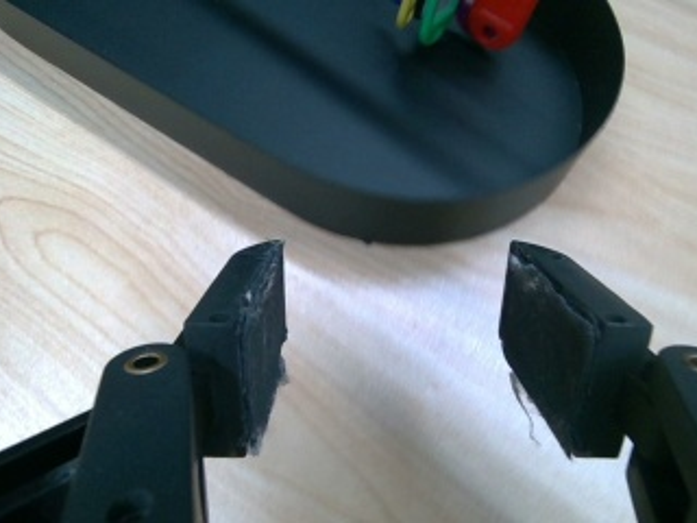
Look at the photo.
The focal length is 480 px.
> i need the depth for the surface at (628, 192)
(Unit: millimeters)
176 mm from the camera.
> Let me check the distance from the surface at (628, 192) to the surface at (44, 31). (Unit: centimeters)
Just about 22.5 cm.
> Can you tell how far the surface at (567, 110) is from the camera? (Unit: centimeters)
I'd say 19.0 cm.
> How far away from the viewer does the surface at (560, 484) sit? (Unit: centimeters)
13.2 cm.
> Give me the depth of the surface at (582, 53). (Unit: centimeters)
Depth: 19.2 cm.
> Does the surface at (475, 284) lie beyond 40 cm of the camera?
No
